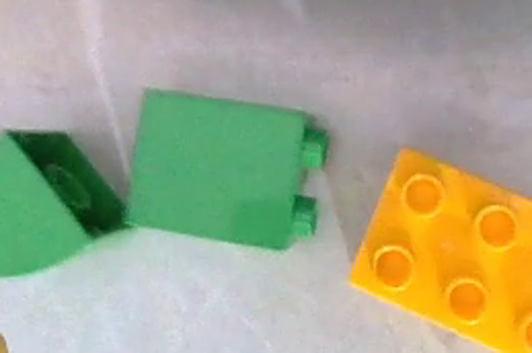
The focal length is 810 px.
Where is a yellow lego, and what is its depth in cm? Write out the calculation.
Position in the image: (463, 251)
Edge pixels: (456, 329), (512, 194)
Size in pixels = √((512 - 456)² + (329 - 194)²) = 146 px
True size ≈ 3.0 cm
Distance = focal length × true size / size in pixels = 810 × 3.0 / 146 = 16.6 cm
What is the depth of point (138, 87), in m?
0.203
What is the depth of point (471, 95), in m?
0.188
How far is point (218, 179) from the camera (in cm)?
18.1
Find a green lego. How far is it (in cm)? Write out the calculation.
Position in the image: (220, 167)
Edge pixels: (135, 156), (301, 182)
Size in pixels = √((301 - 135)² + (182 - 156)²) = 168 px
True size ≈ 3.9 cm
Distance = focal length × true size / size in pixels = 810 × 3.9 / 168 = 18.8 cm
